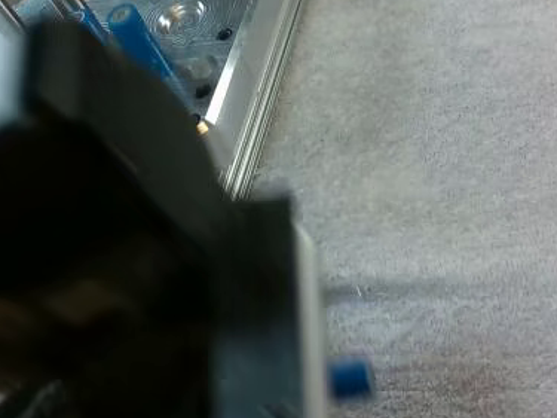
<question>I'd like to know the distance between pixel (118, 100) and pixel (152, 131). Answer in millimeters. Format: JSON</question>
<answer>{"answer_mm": 16}</answer>
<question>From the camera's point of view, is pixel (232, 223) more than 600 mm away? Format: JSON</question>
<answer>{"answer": false}</answer>
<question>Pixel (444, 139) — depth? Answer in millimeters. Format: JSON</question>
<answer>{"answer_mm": 496}</answer>
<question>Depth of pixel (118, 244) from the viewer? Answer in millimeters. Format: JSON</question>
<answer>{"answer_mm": 224}</answer>
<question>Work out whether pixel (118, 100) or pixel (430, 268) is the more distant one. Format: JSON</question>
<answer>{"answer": "pixel (430, 268)"}</answer>
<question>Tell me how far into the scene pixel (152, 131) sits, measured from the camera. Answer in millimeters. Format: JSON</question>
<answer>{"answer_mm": 233}</answer>
